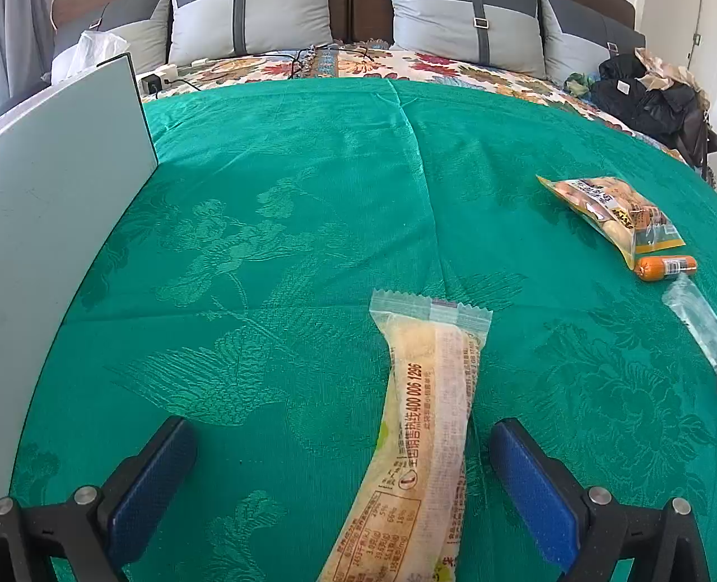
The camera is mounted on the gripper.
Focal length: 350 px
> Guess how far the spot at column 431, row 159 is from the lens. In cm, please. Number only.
23.3
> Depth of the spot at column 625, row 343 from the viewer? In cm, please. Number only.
13.6
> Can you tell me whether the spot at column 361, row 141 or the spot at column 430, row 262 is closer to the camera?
spot at column 430, row 262
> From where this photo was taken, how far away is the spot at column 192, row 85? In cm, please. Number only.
65.5
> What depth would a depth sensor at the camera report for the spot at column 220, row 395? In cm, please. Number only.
11.4
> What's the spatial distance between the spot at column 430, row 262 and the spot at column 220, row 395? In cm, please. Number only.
11.0
